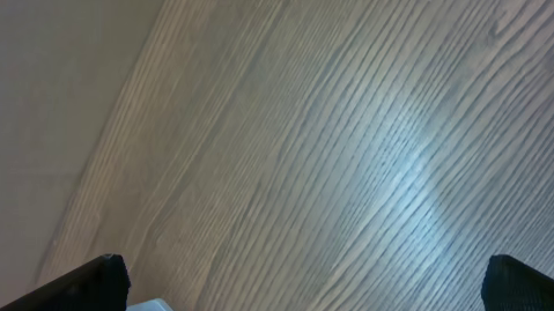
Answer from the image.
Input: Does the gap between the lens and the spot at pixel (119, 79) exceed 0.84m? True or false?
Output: False.
